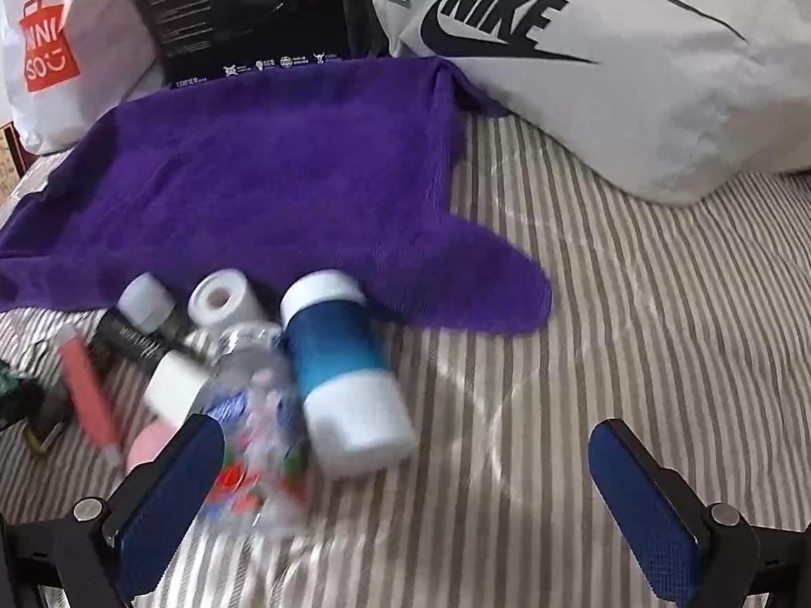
<question>To place the blue-and-white canister at the small cap located at (322,285), would a person move it down or up in the picture?</question>
<answer>Up</answer>
<question>Does the blue-and-white canister measure less than 2 cm in width?</question>
<answer>No</answer>
